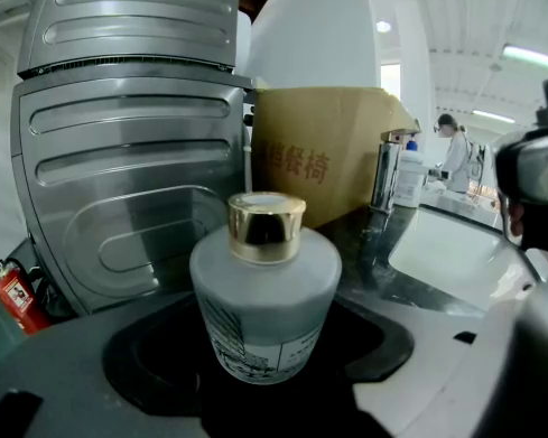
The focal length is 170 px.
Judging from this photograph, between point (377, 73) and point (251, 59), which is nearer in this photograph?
point (377, 73)

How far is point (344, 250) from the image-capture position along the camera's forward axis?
0.700 feet

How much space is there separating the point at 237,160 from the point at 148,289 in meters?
0.400

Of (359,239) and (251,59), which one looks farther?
(251,59)

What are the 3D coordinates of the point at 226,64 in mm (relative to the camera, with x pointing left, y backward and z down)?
(100, -289, -352)

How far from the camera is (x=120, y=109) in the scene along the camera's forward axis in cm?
19.5

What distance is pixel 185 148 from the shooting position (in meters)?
0.308

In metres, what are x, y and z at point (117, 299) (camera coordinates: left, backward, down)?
(0.373, -0.289, 0.202)

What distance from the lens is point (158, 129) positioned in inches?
10.13

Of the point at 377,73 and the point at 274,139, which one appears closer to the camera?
the point at 274,139

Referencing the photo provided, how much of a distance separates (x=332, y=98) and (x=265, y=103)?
0.276 m

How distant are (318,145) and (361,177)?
0.148 m

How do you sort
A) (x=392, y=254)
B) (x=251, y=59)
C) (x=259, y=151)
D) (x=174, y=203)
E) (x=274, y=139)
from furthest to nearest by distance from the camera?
(x=251, y=59), (x=259, y=151), (x=274, y=139), (x=174, y=203), (x=392, y=254)

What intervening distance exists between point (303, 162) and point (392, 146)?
0.262 metres

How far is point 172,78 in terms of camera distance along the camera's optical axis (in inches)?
9.20

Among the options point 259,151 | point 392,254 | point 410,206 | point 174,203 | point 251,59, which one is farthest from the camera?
point 251,59

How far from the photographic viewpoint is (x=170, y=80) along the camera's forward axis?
233mm

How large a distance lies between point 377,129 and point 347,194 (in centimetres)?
18.3

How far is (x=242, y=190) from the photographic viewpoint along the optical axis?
1.468ft

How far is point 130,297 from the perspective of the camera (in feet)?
1.020

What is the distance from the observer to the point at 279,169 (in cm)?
58.6

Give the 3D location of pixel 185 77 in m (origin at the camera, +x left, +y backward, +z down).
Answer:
(0.172, -0.249, -0.285)

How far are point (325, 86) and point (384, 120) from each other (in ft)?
0.602
